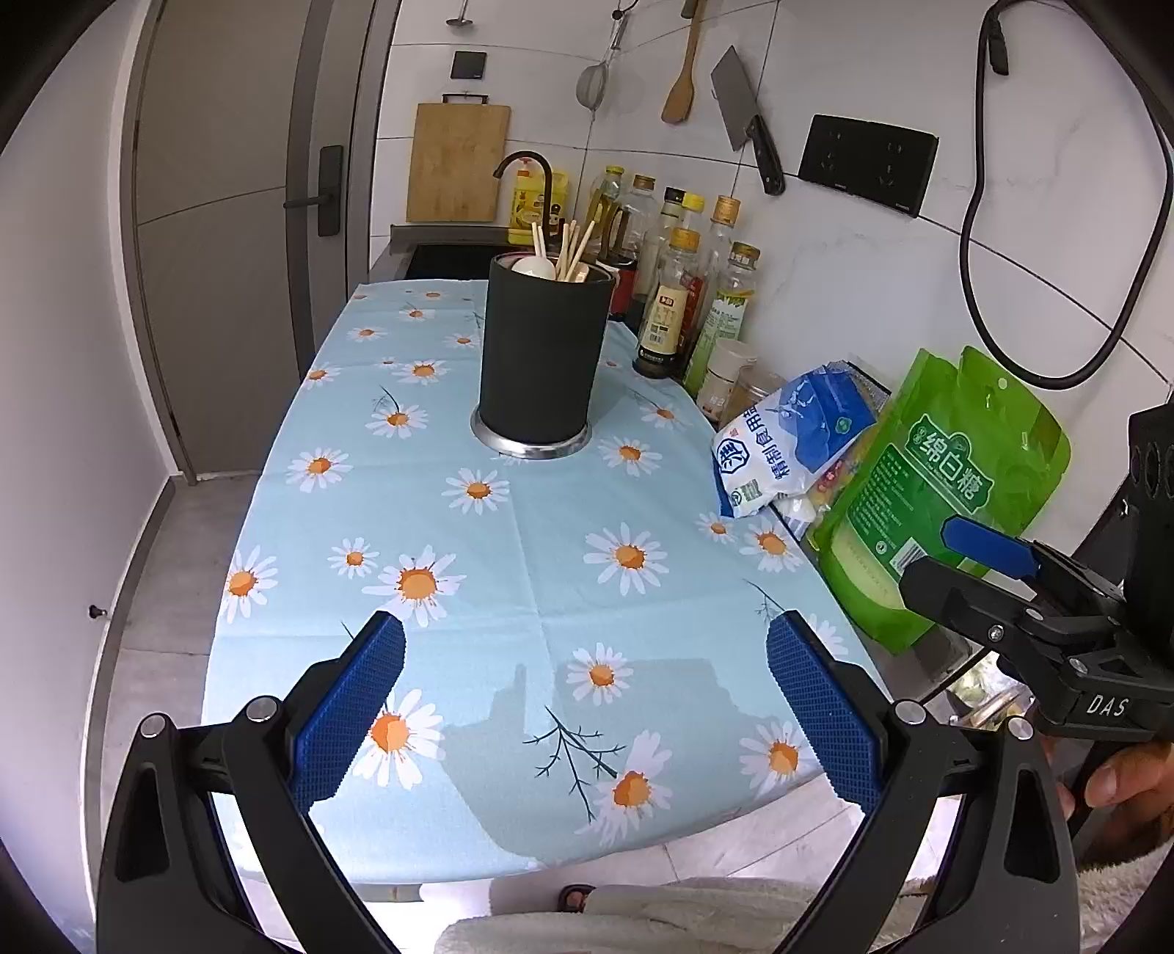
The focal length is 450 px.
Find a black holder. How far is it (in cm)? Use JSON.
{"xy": [541, 360], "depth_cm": 35.8}
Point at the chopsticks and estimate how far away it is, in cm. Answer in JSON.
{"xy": [569, 246], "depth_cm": 37.8}
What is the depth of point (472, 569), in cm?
30.5
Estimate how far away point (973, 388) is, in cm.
23.1
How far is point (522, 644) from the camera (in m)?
0.268
